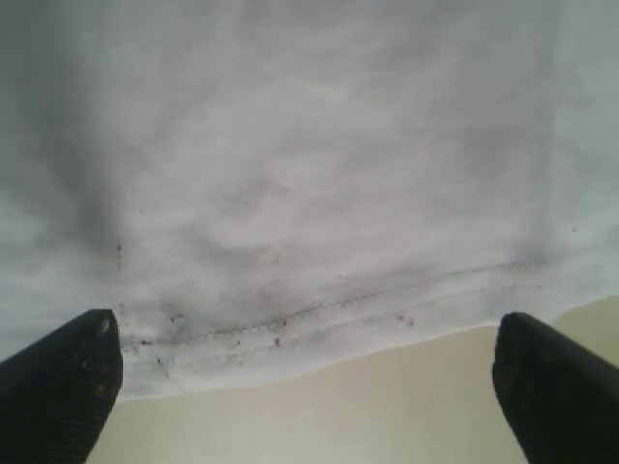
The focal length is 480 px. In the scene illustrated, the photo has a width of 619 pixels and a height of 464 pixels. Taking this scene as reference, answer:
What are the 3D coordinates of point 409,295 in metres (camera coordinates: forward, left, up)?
(0.158, -0.034, -0.027)

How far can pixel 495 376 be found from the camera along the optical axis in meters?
0.121

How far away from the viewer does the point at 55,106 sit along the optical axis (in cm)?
12.4

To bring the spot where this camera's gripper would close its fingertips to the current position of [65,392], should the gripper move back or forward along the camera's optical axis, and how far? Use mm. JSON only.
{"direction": "back", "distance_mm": 25}

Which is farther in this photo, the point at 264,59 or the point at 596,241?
the point at 596,241

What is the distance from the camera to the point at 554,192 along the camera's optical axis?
6.08 inches

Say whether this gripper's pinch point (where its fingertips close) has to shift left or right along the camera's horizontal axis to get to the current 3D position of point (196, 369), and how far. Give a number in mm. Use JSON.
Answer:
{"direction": "left", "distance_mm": 35}

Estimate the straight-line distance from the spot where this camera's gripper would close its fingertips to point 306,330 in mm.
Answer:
36

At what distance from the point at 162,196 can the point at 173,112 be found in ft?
0.078

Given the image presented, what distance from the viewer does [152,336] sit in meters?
0.148

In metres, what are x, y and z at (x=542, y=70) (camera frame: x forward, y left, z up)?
(0.141, -0.068, 0.042)

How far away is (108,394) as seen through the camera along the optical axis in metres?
0.114

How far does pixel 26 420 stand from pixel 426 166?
0.115 metres

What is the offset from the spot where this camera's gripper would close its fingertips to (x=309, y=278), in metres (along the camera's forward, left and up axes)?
(0.030, -0.001, 0.011)

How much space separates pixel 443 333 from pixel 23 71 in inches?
5.81

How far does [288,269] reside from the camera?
5.83 inches

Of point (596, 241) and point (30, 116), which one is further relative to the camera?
point (596, 241)

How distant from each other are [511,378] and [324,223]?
0.211 feet

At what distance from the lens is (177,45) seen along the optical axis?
0.124m

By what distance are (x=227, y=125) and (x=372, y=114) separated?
1.62 inches

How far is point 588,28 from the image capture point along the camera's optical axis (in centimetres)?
13.9

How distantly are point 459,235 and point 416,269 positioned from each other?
0.018m

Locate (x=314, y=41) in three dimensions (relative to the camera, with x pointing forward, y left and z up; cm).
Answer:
(12.8, -0.2, 4.6)

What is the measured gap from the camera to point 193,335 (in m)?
0.149

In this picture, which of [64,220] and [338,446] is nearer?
[64,220]
